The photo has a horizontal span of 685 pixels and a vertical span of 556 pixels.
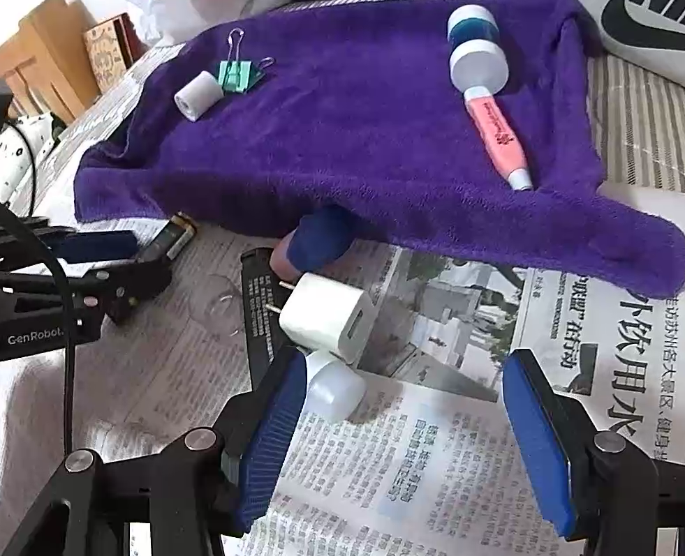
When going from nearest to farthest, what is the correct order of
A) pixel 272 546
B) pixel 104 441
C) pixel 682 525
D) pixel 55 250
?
pixel 682 525 → pixel 272 546 → pixel 104 441 → pixel 55 250

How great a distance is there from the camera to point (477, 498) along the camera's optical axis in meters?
0.134

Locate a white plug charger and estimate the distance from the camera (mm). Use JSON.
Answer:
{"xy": [327, 317], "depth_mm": 167}

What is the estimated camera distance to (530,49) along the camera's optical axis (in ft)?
0.808

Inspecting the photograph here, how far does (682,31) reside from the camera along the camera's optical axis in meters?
0.169

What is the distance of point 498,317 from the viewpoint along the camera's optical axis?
17.1cm

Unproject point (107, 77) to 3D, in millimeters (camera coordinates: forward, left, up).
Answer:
(771, 538, 422)

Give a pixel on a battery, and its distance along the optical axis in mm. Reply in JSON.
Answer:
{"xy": [174, 234], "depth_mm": 243}

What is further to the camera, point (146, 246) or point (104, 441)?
point (146, 246)

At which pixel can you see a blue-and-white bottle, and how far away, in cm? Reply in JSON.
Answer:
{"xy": [474, 45], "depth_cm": 21.9}

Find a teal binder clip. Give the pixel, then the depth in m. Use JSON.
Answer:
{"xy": [240, 70], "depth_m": 0.318}

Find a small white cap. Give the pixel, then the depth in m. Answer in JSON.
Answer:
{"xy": [338, 391], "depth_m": 0.156}

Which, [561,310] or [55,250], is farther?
[55,250]

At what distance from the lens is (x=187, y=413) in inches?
7.36

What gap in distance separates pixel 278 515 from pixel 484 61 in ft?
0.837

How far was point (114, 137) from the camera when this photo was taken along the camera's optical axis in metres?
0.298

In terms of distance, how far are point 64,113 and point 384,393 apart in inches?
47.70

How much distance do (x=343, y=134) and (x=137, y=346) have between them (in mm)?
174

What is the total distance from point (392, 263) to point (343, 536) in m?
0.123

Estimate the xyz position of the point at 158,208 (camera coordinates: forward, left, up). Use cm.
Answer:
(25.6, 12.0, 4.2)

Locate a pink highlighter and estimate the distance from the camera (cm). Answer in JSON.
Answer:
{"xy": [498, 136], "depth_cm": 20.3}

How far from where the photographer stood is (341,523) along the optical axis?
0.141 metres

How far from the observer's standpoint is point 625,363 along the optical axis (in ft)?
0.463
